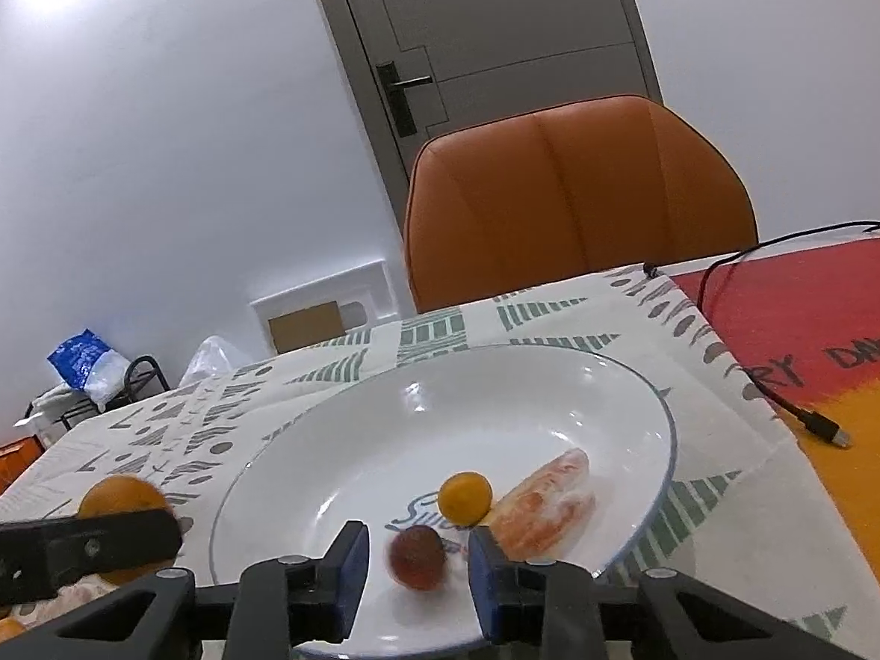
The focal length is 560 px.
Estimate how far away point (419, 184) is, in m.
0.681
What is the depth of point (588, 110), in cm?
69.2
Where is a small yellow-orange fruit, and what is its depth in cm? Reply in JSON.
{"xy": [464, 497], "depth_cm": 23.3}
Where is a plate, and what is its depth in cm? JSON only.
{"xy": [474, 395], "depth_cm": 30.3}
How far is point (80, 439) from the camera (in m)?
0.550
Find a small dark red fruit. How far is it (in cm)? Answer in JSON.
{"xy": [416, 557], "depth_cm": 19.7}
